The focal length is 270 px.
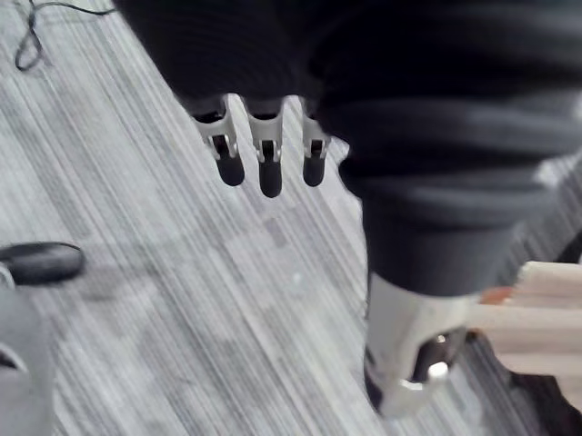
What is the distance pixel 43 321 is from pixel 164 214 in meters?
0.252

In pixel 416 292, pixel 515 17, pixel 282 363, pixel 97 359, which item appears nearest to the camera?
pixel 515 17

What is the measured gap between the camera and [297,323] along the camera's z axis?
60.0cm

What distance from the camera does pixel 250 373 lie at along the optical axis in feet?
1.790

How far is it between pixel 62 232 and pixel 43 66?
323 millimetres

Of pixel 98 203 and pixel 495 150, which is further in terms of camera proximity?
pixel 98 203

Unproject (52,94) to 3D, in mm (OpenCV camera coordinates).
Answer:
(-461, -249, 510)

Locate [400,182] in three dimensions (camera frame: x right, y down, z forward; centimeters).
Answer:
(2.0, -0.9, 5.4)

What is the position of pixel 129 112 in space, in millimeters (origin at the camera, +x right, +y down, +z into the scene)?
(-341, -232, 555)

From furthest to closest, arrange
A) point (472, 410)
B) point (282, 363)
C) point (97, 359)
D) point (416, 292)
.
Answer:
point (472, 410), point (282, 363), point (97, 359), point (416, 292)

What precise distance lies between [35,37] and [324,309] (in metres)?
0.797

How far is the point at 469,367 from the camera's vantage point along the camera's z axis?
2.465 ft

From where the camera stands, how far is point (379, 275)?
67 mm

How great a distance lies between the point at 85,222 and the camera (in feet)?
1.619

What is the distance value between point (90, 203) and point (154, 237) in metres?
0.123

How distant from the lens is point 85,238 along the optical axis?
49.0cm

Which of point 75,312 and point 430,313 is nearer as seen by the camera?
point 430,313

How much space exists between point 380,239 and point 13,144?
0.675 meters

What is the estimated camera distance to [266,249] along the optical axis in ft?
1.997

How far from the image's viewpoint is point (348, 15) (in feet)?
0.159

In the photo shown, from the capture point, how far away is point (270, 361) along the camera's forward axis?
56.4 centimetres

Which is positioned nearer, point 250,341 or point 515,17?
point 515,17

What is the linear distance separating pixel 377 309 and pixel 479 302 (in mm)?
677
